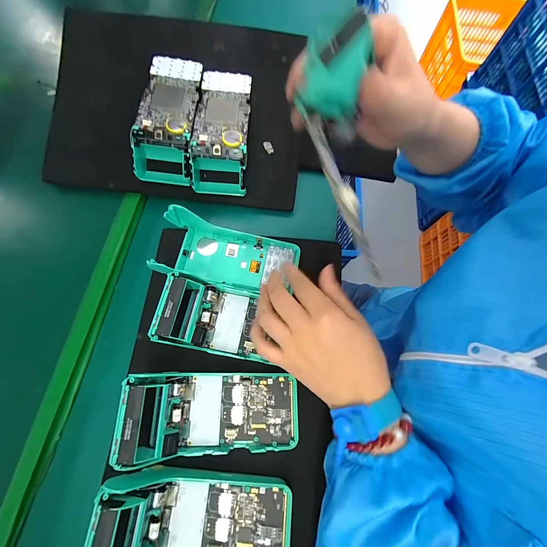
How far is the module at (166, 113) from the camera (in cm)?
34.0
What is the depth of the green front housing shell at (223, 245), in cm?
31.8
